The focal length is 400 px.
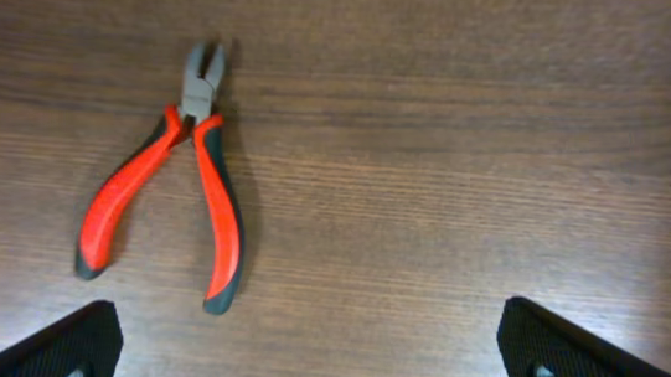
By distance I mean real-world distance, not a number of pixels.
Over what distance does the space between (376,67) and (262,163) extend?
0.062 metres

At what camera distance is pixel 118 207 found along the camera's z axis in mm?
158

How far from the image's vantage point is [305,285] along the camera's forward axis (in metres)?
0.174

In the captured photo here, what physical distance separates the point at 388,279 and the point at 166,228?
9.8 cm

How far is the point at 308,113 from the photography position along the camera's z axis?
167mm

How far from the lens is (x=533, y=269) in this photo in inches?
7.03

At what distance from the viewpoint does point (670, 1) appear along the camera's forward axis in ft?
0.559

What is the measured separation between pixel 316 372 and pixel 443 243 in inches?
3.11

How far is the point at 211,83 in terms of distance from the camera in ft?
0.509

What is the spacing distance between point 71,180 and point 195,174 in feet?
0.176

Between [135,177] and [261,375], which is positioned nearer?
[135,177]

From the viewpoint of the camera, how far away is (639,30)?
0.171m

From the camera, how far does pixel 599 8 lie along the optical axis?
0.169 m

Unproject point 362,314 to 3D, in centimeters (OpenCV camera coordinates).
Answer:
(1.2, 5.4, 17.7)

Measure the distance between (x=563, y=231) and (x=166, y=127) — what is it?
17.1 cm

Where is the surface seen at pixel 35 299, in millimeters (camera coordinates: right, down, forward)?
(-132, 49, 169)

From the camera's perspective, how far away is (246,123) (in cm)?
16.6

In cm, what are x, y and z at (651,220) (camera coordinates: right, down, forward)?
(13.5, 1.3, 17.9)

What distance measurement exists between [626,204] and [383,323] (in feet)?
0.380
